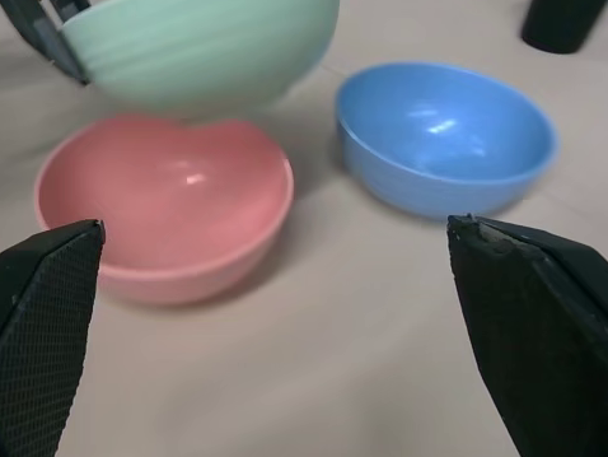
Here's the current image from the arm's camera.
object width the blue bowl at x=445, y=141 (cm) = 12.7
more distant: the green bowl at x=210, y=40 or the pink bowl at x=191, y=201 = pink bowl
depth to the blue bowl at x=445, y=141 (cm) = 35.2
